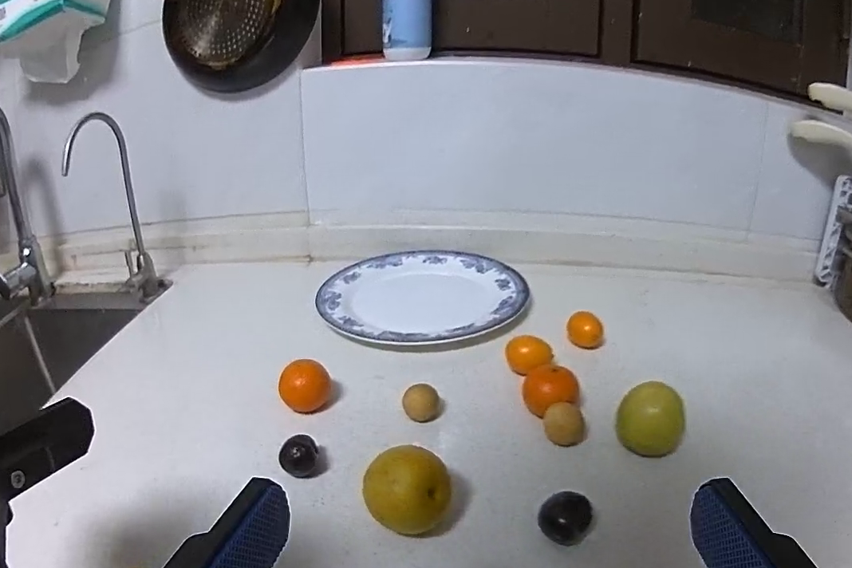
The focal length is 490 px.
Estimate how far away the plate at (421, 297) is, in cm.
49.5
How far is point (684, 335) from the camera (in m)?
0.46
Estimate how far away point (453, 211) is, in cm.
59.5
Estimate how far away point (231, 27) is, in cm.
42.9
